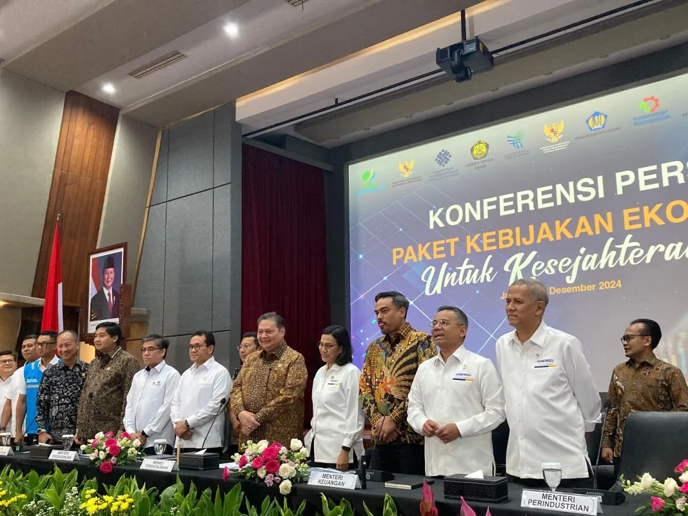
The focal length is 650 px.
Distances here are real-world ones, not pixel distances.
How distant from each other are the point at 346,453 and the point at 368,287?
12.5 feet

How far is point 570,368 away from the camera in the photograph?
2226 millimetres

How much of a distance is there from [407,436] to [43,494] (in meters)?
1.43

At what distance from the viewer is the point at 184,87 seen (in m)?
6.22

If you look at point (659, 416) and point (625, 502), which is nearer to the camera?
point (625, 502)

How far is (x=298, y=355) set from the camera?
10.6ft

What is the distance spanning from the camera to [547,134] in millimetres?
5585

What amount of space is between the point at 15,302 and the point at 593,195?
5213mm

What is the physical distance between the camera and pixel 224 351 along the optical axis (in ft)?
19.5

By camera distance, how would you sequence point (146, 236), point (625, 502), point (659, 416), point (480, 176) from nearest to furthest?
point (625, 502)
point (659, 416)
point (480, 176)
point (146, 236)

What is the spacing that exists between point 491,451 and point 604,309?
9.84ft

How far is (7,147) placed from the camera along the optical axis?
5900mm

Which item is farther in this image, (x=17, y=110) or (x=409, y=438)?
(x=17, y=110)

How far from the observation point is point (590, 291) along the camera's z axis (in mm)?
5136

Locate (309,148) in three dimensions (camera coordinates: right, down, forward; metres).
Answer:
(-0.39, -1.25, 7.40)

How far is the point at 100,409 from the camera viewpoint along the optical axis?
3.98m

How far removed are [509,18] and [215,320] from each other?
361cm

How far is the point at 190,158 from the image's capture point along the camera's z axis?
672cm

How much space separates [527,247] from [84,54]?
163 inches

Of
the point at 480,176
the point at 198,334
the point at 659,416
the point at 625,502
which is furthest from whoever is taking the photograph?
the point at 480,176

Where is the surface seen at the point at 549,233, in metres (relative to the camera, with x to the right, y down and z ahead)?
(1.70, -0.21, 5.38)

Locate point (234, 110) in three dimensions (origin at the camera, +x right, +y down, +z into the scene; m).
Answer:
(-1.09, -1.46, 6.46)

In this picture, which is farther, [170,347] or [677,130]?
[170,347]
